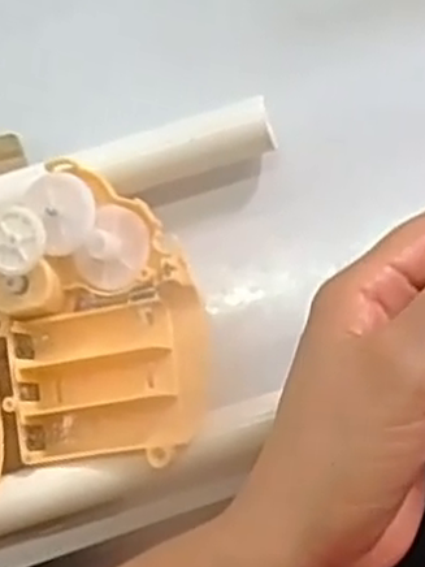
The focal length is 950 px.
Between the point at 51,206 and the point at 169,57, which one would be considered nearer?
the point at 51,206

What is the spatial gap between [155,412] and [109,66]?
0.149 m

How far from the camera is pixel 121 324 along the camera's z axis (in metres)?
0.333

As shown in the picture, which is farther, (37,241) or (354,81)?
(354,81)

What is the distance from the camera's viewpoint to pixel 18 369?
329 mm

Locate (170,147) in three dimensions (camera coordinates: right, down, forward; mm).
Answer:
(-14, -47, 343)

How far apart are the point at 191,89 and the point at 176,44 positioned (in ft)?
0.058

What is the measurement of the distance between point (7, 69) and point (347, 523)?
0.236 meters

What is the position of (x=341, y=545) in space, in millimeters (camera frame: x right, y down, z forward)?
(35, 71, 250)

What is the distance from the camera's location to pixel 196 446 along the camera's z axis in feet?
1.050

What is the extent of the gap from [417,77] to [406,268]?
0.131m

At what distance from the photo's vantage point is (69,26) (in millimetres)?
394

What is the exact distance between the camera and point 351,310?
27.0 centimetres

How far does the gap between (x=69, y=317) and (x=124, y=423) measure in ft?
0.136

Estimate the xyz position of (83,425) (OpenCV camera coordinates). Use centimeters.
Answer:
(-4.5, 5.0, 33.1)

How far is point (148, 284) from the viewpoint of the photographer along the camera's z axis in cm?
32.0

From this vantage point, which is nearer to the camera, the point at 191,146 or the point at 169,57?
the point at 191,146

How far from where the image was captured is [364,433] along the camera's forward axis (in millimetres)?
238

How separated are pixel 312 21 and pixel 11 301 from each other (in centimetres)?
16.6

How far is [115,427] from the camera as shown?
0.328 m

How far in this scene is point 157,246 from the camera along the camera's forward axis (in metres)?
0.324
